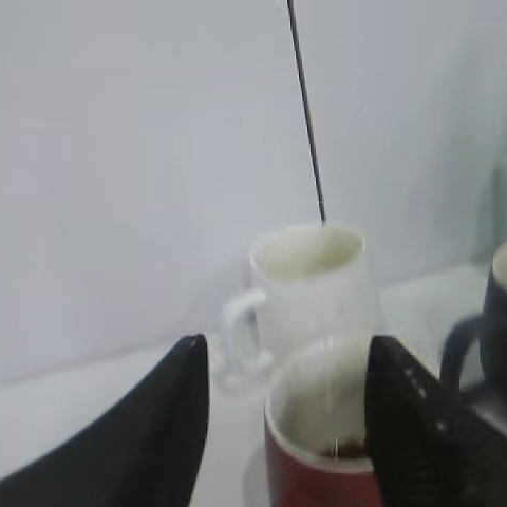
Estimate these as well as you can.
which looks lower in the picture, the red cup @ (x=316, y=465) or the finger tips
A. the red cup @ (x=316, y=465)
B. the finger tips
A
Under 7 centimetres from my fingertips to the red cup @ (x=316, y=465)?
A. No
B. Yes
A
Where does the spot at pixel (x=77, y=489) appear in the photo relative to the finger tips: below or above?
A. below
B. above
A
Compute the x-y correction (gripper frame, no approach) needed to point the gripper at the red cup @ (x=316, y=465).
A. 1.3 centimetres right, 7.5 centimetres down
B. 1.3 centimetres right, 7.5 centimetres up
A
